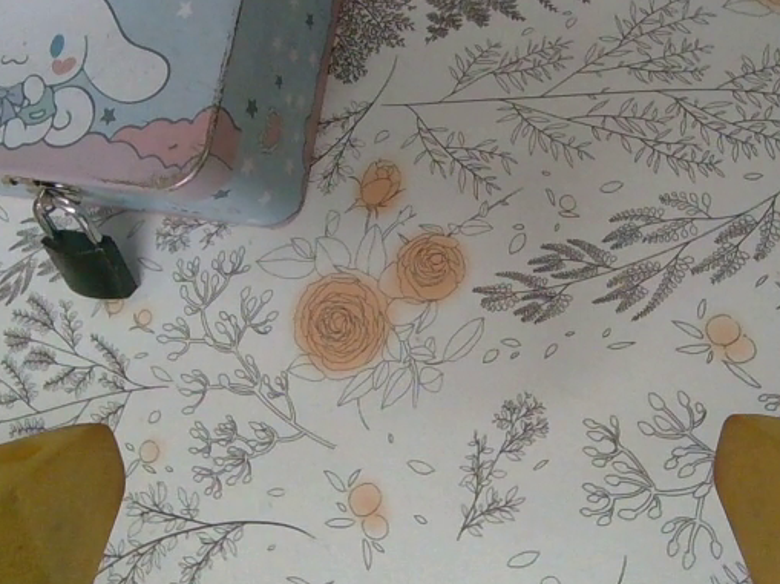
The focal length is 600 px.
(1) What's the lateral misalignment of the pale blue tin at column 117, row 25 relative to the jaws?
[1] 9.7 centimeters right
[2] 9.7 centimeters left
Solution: [2] 9.7 centimeters left
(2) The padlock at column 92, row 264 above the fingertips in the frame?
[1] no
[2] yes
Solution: [2] yes
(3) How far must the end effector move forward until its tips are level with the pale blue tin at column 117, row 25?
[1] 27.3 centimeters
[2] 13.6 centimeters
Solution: [2] 13.6 centimeters
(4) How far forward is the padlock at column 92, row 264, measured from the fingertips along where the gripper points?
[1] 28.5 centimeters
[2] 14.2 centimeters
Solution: [2] 14.2 centimeters
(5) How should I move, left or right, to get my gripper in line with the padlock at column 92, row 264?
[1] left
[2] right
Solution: [1] left
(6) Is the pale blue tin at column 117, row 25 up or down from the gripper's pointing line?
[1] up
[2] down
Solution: [1] up
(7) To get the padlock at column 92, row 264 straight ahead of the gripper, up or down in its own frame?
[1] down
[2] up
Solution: [1] down
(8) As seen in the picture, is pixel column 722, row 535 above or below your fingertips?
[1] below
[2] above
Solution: [1] below
